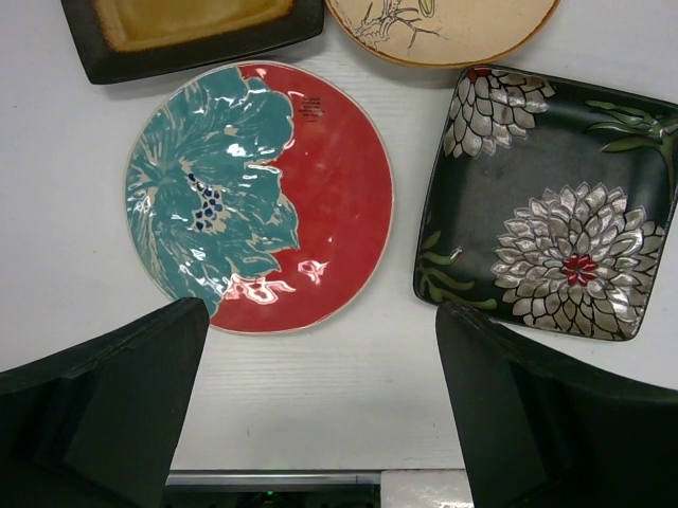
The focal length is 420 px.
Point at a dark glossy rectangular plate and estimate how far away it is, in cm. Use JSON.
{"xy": [549, 206], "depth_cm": 34.0}
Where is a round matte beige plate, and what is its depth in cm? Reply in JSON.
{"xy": [413, 32], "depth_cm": 32.6}
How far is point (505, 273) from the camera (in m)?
0.34
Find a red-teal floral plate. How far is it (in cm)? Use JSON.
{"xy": [260, 182], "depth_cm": 33.7}
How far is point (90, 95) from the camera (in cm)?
34.3
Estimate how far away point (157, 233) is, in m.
0.33
